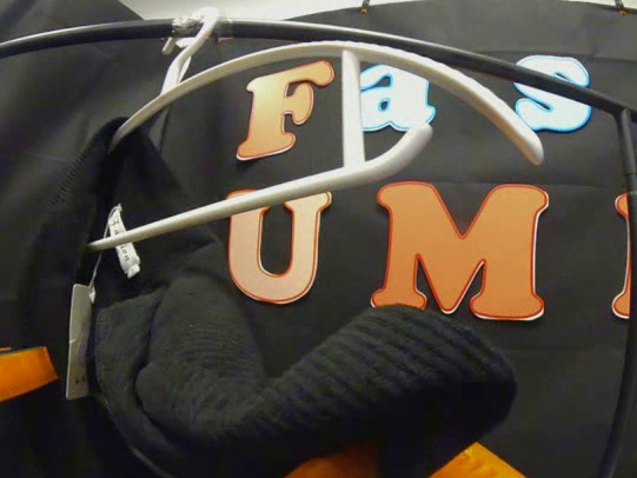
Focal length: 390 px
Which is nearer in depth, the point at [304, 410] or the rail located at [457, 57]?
point at [304, 410]

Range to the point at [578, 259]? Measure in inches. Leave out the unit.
24.7

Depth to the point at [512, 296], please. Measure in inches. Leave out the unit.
26.7

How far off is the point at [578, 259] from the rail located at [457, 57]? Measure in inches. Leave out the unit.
23.3

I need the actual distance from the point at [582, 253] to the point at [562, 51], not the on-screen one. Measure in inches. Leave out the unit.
22.8

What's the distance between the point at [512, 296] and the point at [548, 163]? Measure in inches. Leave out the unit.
13.1

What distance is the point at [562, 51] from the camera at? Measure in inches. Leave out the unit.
26.8

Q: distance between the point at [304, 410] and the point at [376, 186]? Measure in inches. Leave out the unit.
31.9

